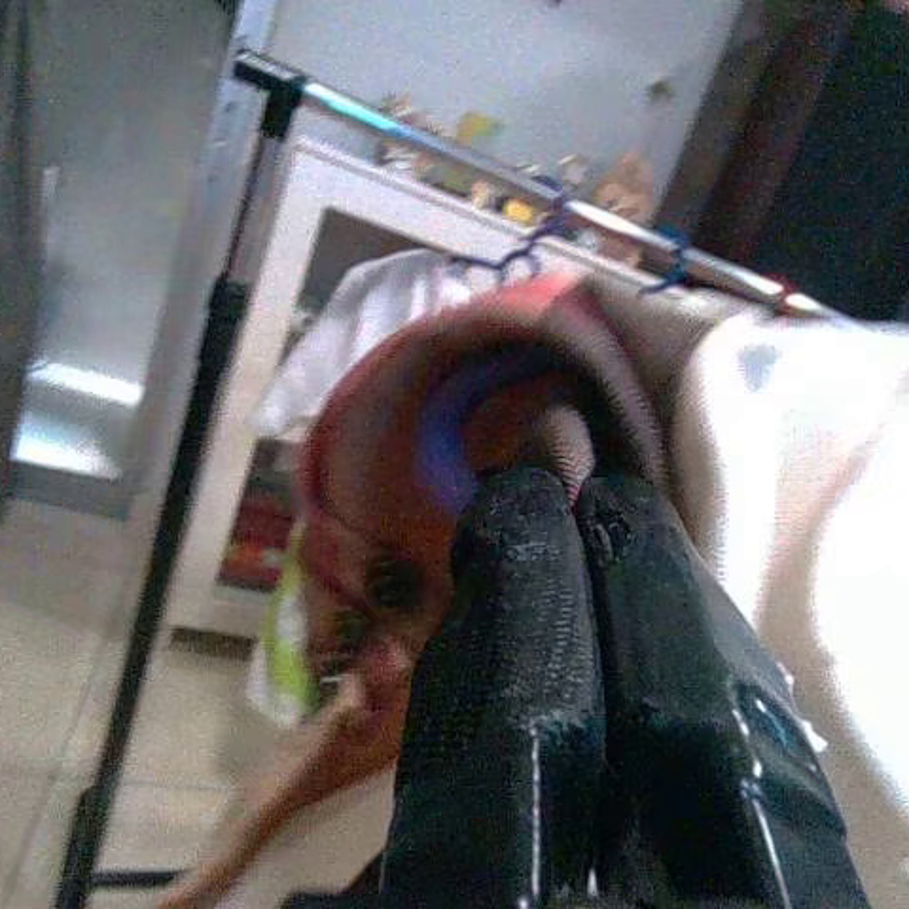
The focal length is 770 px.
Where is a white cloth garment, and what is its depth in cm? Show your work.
Pixel: (398, 288)
Edges: (265, 394), (446, 256)
Size in pixels = sqrt((446 - 265)**2 + (394 - 256)**2) = 228 px
True size ~ 23.2 cm
Distance from the camera = focal length * true size / size in pixels = 770 * 23.2 / 228 = 78.4 cm
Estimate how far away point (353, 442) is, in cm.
11.4
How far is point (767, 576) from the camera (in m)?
0.103
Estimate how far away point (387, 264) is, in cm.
75.4
